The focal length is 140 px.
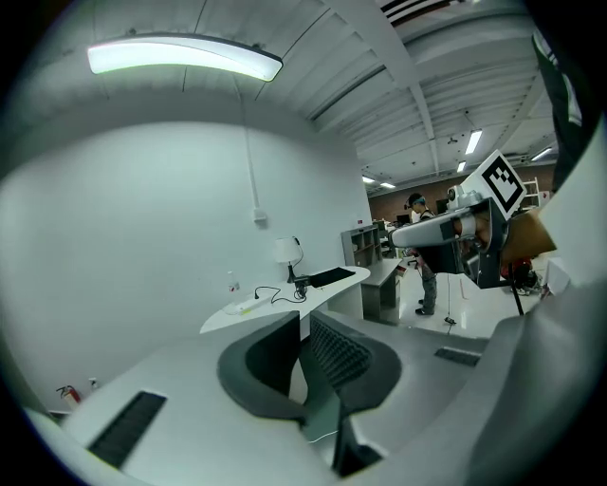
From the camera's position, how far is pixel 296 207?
1327 millimetres

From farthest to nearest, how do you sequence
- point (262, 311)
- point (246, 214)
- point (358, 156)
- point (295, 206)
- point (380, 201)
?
point (380, 201) > point (358, 156) > point (295, 206) > point (246, 214) > point (262, 311)

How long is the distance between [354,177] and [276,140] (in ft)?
4.442

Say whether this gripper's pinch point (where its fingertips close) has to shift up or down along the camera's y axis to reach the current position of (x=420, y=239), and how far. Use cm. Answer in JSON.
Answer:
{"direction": "up", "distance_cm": 5.9}

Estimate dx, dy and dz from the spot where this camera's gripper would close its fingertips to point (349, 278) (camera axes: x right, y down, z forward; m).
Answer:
(0.318, 0.192, 0.868)

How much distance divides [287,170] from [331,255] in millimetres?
1016

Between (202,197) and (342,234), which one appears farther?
(342,234)

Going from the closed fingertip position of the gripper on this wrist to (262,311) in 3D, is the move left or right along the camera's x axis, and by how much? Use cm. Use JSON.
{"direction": "left", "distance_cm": 23.3}

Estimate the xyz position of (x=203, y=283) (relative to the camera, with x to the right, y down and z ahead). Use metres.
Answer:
(-0.665, 0.260, 0.820)

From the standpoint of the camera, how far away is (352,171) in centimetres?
204.3

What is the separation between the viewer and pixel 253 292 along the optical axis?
3.374 ft

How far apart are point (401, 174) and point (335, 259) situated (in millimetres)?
4889

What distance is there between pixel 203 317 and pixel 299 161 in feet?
5.297

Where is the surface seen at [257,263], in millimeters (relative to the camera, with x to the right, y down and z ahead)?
(-357, 148, 1069)

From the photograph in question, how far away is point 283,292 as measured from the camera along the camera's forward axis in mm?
945

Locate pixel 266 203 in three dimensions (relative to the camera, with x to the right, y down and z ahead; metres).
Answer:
(-0.305, -0.338, 1.144)

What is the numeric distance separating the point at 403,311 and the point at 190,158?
9.647 feet

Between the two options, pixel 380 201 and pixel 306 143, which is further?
pixel 380 201

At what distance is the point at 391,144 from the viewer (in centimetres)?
242.5

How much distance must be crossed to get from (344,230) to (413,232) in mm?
1693

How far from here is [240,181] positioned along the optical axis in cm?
100.7

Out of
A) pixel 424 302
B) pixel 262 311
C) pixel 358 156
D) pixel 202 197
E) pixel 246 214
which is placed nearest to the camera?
pixel 262 311

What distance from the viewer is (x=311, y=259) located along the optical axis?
1.407 meters

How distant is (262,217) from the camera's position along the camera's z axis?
1.073 metres

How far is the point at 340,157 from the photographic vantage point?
6.194ft

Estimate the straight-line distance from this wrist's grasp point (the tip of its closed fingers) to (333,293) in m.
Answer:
0.744
